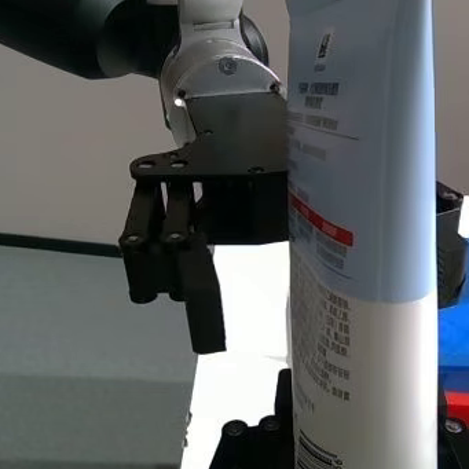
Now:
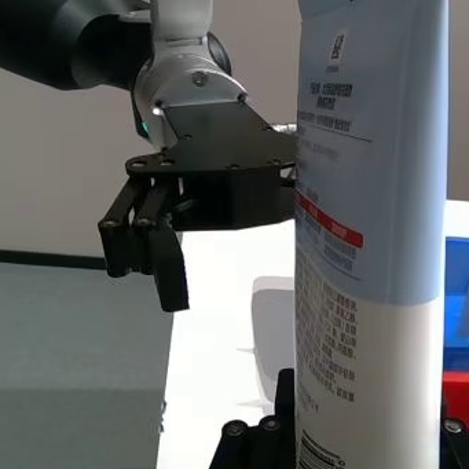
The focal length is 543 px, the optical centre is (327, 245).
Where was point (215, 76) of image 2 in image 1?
[245, 62]
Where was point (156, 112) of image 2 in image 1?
[178, 103]
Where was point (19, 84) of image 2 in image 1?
[64, 74]
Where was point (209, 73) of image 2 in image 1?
[239, 59]
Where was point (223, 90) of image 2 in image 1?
[254, 78]
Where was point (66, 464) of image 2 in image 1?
[101, 454]
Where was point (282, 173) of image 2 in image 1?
hidden
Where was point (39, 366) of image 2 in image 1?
[78, 355]
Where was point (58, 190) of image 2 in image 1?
[100, 180]
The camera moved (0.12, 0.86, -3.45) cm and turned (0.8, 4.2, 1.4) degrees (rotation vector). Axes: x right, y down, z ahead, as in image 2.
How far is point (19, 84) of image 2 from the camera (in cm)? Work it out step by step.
Match in image 1: (64, 74)
Lens distortion: small
Without the rotation = (64, 74) rotated by (-0.8, -4.2, -1.4) degrees = (10, 83)
Shift in x = 10 - 19 = -9 px, too small to triangulate
Estimated depth ~ 130.7 cm
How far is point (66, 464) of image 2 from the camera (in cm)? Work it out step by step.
Match in image 1: (101, 454)
Lens distortion: small
Without the rotation = (101, 454) rotated by (-0.8, -4.2, -1.4) degrees = (57, 476)
Shift in y = 476 - 464 = 12 px
Pixels from centre = 476 - 245 = 231 px
Depth = (focal length * move down - pixels from centre * move ahead) / shift = (543 * 0.86 - 231 * (-3.45)) / 12 = (466.98 - (-796.95)) / 12 = 1263.93 / 12 = 105.3 cm
